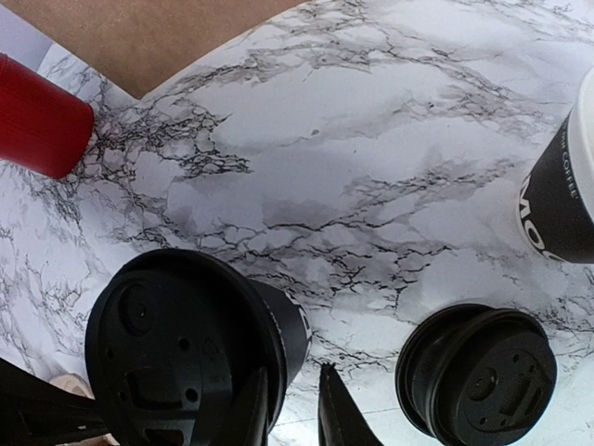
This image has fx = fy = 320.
Am I supposed to move up or down in my camera frame to point at the red cup at <46, 124>? Tell me briefly. Answer: Up, in the camera frame.
Gripper needs to go left or right to reach the black cup at <182, 329>? Tell me briefly. Answer: Left, judging by the image.
Do we move right or left to line up with the red cup at <46, 124>? Tell me briefly. Answer: Pretty sure it's left.
How far ahead of your fingertips is the black cup at <182, 329>, counting only the way the gripper faces? Tell me briefly. Answer: 8mm.
Which way, up or down in its own camera frame, should the end effector shift to point directly at the black cup at <182, 329>? Tell me briefly. Answer: The answer is up.
Along the approach direction, how far must the gripper still advance to reach the red cup at <46, 124>? Tell me briefly. Answer: It's 220mm.
